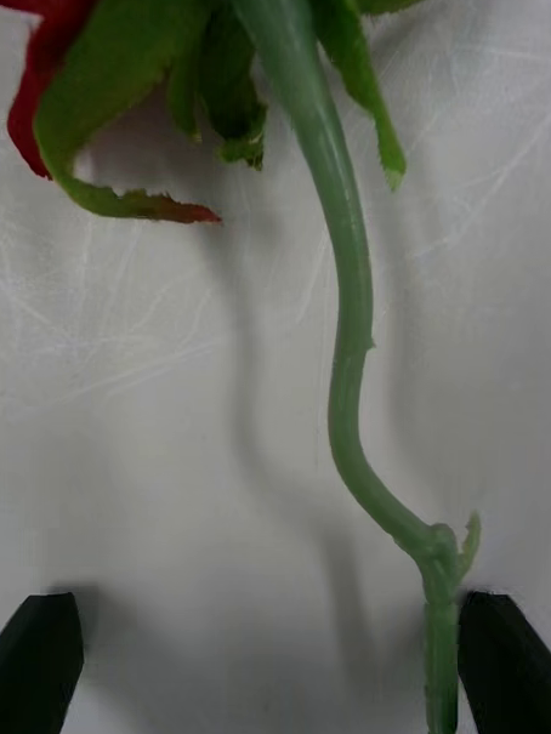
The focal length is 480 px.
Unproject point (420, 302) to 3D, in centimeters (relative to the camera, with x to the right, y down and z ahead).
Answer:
(2.7, -1.2, 9.0)

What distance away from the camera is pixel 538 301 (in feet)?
0.296

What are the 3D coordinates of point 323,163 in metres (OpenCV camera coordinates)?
(0.008, -0.035, 0.082)

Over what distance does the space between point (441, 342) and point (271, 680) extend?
0.082 m

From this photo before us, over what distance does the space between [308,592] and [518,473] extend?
0.050 metres

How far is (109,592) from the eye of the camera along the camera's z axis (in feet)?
0.327

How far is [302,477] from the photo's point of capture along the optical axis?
0.096m

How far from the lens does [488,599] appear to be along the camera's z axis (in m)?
0.097

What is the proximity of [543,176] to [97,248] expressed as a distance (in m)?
0.082

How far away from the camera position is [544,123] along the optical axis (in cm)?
8.5

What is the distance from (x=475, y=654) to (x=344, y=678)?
29 millimetres

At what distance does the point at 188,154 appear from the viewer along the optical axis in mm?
85

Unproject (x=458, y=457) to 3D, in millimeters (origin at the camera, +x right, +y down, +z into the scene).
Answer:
(36, 18, 95)

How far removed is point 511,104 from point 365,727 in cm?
13.2

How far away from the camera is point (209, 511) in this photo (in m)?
0.097

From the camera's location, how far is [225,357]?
92 millimetres

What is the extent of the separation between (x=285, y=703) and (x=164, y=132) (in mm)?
121

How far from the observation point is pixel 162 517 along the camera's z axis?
9.7 centimetres
